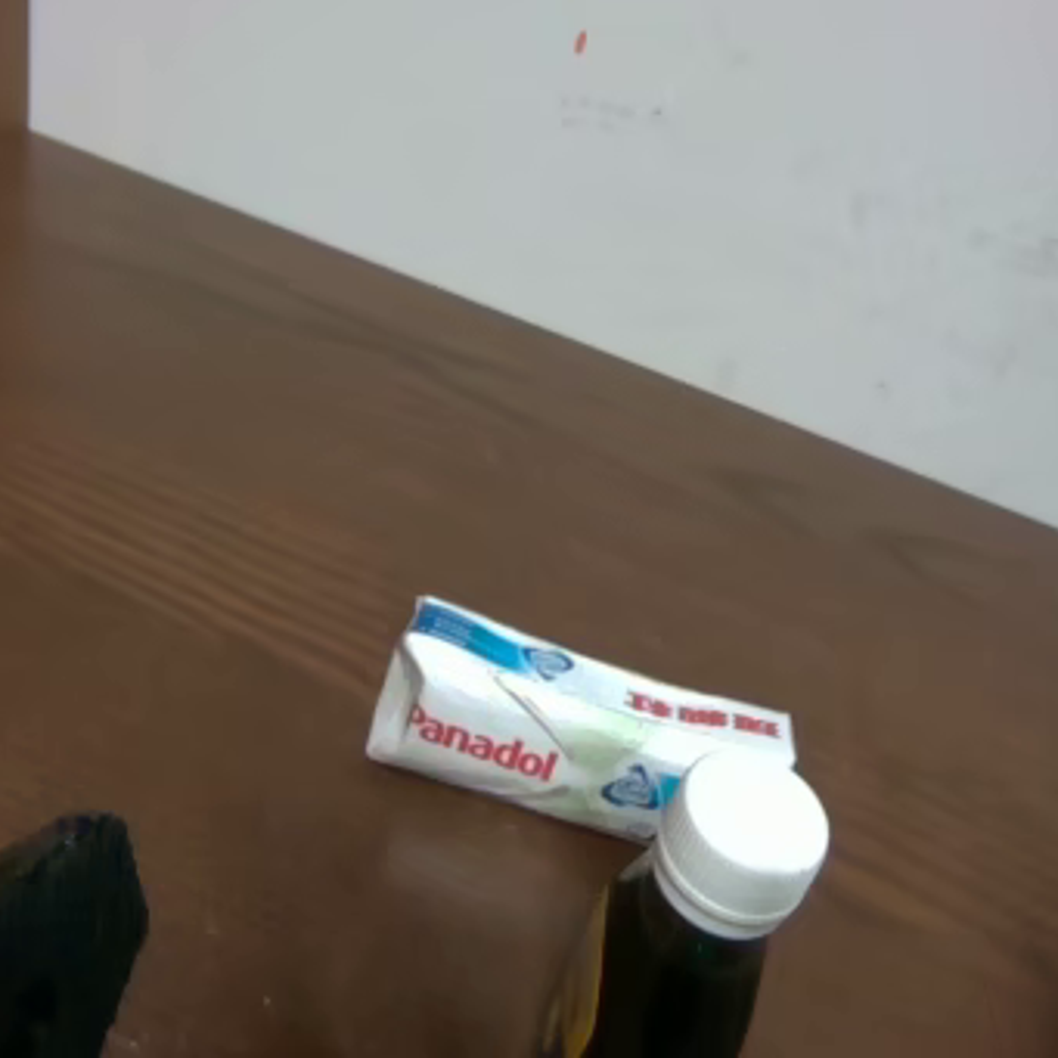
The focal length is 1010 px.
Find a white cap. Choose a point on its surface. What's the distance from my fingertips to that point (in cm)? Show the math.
Where the fingertips would meet: pixel (584, 859), depth ≈ 9.5 cm
White cap: pixel (743, 842), depth ≈ 18.2 cm
Forward = object depth - fingertip depth = 18.2 - 9.5 = 8.7 cm
Right of the fingertips ≈ 2.8 cm
Down from the fingertips ≈ 2.8 cm
Straight-line distance = sqrt(forward^2 + right^2 + down^2) = sqrt(8.7^2 + 2.8^2 + 2.8^2) = 9.6 cm
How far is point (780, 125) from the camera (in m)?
0.554
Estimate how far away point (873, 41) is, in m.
0.524
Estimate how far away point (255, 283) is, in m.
0.586
